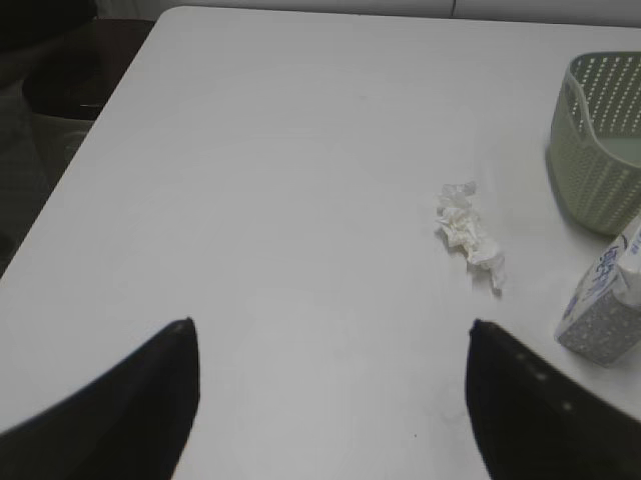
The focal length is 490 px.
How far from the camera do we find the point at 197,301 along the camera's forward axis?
0.39 metres

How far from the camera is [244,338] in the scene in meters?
0.37

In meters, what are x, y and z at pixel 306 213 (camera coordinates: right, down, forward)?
(-0.015, -0.010, 0.444)

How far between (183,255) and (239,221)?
5.7 cm

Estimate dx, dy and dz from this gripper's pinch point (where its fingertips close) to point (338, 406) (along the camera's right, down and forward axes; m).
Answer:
(0.008, 0.092, 0.217)

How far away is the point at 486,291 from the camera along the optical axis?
39.1cm

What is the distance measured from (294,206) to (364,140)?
112 millimetres

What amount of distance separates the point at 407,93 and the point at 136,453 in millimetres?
516

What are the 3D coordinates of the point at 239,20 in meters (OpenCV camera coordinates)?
(-0.110, -0.270, 0.652)

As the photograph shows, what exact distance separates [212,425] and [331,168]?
0.25 metres

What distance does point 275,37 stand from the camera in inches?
24.66

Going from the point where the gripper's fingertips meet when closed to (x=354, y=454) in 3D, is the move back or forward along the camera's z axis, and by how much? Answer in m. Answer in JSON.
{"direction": "forward", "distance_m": 0.198}

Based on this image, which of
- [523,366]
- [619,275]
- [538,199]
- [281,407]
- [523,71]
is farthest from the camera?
[523,71]

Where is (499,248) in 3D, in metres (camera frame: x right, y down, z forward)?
(0.135, 0.018, 0.379)

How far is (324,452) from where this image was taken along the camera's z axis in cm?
32.0

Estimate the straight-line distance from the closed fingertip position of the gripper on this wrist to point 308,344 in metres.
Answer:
0.25

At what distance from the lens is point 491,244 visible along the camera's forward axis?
38.4 cm

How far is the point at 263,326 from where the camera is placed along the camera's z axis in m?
0.38

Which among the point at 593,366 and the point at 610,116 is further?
the point at 610,116

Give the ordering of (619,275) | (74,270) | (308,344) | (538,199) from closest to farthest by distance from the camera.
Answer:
(619,275)
(308,344)
(74,270)
(538,199)

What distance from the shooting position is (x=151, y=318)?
1.250ft

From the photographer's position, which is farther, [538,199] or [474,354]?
[538,199]

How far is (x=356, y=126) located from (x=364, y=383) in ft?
0.91

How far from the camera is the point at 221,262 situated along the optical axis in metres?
0.41

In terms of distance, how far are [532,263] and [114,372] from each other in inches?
14.95

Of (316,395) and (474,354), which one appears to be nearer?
(474,354)

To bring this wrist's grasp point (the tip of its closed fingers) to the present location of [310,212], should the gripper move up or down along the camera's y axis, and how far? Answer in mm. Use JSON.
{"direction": "up", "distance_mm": 43}
